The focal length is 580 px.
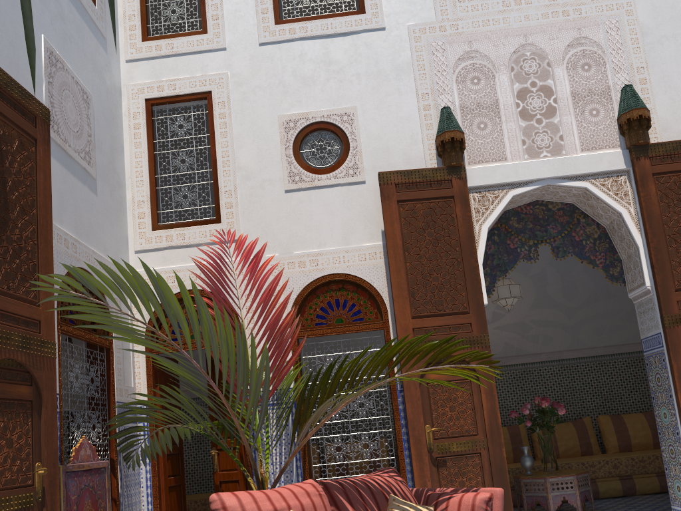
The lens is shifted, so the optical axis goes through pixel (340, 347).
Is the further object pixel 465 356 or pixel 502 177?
pixel 502 177

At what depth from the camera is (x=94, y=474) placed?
2.90m

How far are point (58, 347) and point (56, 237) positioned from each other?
0.57m

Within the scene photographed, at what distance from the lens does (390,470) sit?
2.94 meters

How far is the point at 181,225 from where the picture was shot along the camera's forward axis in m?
3.94

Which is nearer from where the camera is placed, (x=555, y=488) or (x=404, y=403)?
(x=404, y=403)

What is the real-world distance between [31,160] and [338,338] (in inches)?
151

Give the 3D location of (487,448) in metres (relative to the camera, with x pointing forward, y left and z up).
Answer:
(3.56, -0.90, -0.61)

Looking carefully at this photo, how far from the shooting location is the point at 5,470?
223 centimetres

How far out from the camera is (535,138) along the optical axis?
3.90m

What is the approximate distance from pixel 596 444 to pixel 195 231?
4.18 meters

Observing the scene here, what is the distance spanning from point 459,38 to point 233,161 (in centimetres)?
178

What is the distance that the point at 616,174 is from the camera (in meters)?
3.83

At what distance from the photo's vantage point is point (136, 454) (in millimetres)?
3669

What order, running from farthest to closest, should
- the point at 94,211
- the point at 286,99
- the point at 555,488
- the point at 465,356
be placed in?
the point at 555,488 > the point at 286,99 > the point at 94,211 > the point at 465,356

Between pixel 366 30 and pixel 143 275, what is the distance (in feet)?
7.57

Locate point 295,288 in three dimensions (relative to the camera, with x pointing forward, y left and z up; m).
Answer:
(3.83, 0.29, 0.39)

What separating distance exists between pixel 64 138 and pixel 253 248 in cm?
118

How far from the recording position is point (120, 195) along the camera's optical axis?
3891 millimetres

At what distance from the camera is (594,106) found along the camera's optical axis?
3.91 m

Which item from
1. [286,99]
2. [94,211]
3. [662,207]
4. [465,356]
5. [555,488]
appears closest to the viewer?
[465,356]

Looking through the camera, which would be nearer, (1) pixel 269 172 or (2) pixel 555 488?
(1) pixel 269 172

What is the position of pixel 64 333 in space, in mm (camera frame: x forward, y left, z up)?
(2972, 1406, 71)
